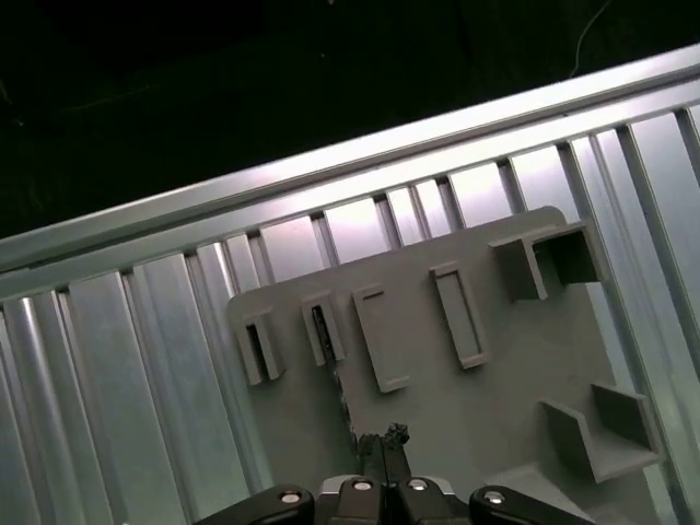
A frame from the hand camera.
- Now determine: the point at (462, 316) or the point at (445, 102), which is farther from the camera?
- the point at (445, 102)
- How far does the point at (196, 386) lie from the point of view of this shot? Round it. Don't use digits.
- twenty-five centimetres
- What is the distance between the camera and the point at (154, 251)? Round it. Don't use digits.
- twenty-six centimetres
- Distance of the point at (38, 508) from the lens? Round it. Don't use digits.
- twenty-five centimetres
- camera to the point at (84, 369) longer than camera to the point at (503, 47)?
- nope
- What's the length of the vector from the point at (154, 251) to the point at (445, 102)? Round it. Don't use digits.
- ninety-seven centimetres
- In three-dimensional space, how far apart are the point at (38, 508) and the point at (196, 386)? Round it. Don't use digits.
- eleven centimetres
